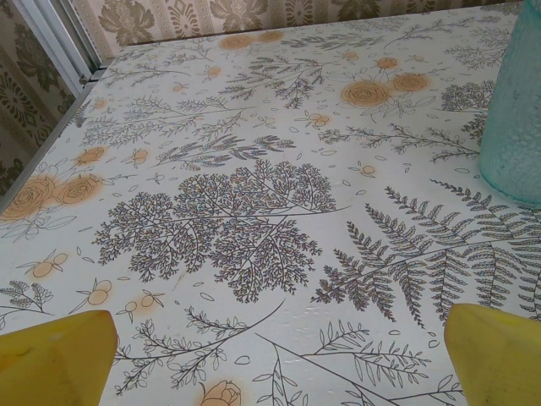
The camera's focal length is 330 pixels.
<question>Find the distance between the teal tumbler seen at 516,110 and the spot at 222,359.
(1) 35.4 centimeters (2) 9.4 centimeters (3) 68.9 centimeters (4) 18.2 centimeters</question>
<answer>4</answer>
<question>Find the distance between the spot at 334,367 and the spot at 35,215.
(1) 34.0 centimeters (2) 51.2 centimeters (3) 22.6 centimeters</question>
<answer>3</answer>
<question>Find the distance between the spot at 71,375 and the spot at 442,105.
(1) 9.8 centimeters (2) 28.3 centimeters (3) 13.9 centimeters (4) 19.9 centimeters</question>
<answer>2</answer>
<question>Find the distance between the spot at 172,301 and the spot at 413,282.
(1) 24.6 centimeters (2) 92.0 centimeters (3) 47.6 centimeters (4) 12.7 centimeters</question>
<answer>4</answer>
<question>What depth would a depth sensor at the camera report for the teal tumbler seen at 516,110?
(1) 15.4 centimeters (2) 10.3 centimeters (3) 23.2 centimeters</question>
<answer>1</answer>
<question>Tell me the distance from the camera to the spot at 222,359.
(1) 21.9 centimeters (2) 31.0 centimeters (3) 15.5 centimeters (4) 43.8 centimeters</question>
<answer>3</answer>
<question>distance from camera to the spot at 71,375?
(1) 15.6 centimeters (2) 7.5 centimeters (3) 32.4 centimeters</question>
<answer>2</answer>
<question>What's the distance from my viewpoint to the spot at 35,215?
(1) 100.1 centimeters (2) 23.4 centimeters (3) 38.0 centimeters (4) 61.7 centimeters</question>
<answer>2</answer>
